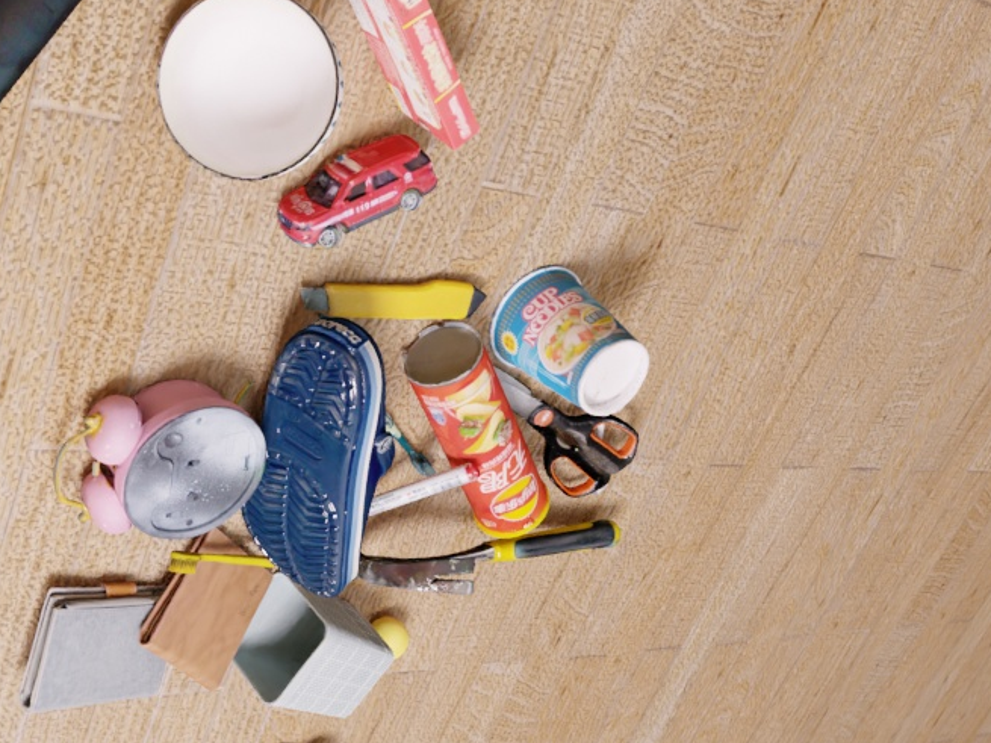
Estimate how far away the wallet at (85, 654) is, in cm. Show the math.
Edge pixels: (26, 667), (168, 667)
True span parallel to the image plane ≈ 11.5 cm
Apparent span = 168 − 26 = 142 px
Focal length ≈ 1390 px
Depth = focal length × true span ÷ apparent span = 1390 × 11.5 ÷ 142 = 112.6 cm
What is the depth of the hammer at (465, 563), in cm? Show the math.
Edge pixels: (360, 580), (620, 539)
True span parallel to the image plane ≈ 24.0 cm
Apparent span = √((620 − 360)² + (580 − 539)²) = 263 px
Depth = focal length × true span ÷ apparent span = 1390 × 24.0 ÷ 263 = 126.8 cm
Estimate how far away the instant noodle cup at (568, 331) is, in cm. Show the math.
Edge pixels: (507, 291), (624, 407)
True span parallel to the image plane ≈ 13.7 cm
Apparent span = √((624 − 507)² + (407 − 291)²) = 165 px
Depth = focal length × true span ÷ apparent span = 1390 × 13.7 ÷ 165 = 115.4 cm
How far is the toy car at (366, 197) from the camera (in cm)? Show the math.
Edge pixels: (279, 224), (429, 156)
True span parallel to the image plane ≈ 11.8 cm
Apparent span = √((429 − 279)² + (224 − 156)²) = 165 px
Depth = focal length × true span ÷ apparent span = 1390 × 11.8 ÷ 165 = 99.4 cm
